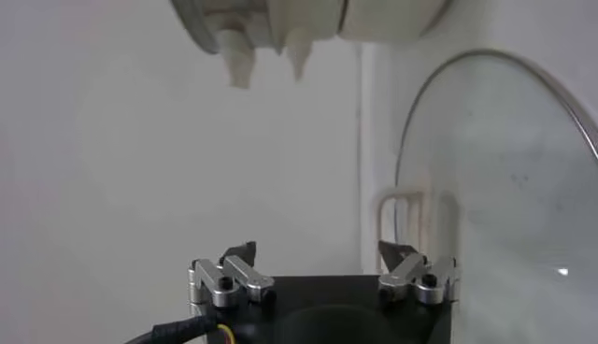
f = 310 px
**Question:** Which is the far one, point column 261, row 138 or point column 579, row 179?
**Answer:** point column 261, row 138

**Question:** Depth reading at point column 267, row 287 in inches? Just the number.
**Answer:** 6.0

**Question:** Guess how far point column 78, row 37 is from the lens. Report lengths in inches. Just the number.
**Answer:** 23.4

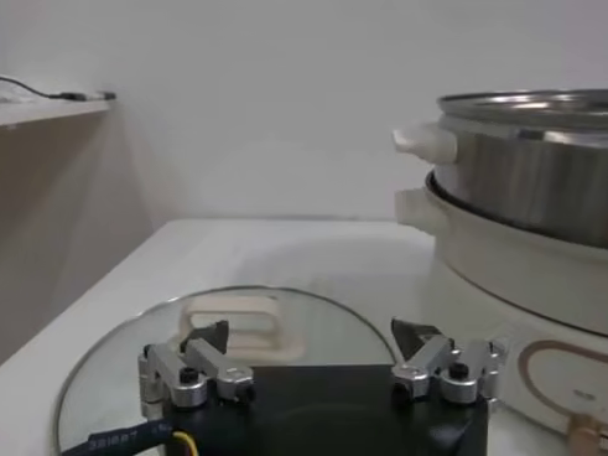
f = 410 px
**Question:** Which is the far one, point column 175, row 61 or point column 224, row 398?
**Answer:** point column 175, row 61

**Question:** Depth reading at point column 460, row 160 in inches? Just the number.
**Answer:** 12.0

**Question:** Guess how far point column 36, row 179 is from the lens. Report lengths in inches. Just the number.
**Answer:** 28.9

